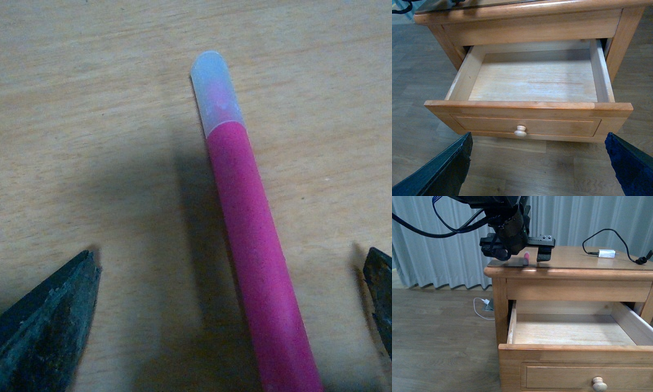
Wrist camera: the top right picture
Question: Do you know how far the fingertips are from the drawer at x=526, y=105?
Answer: 18.3 centimetres

